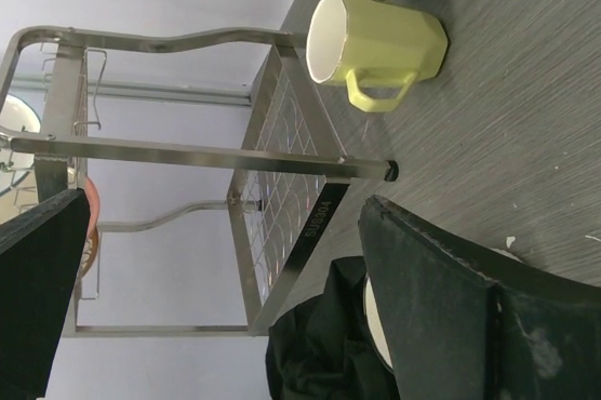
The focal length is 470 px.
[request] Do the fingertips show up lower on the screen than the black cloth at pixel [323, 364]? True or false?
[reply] False.
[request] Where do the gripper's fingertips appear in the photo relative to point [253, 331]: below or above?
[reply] The gripper's fingertips appear above point [253, 331] in the photo.
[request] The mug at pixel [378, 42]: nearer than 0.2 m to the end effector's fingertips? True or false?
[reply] false
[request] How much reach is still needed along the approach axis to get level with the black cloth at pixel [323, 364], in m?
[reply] The approach depth from the fingertips to the black cloth at pixel [323, 364] is about 0.065 m.
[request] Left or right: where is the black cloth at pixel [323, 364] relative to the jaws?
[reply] With respect to the fingers, the black cloth at pixel [323, 364] is located on the right.
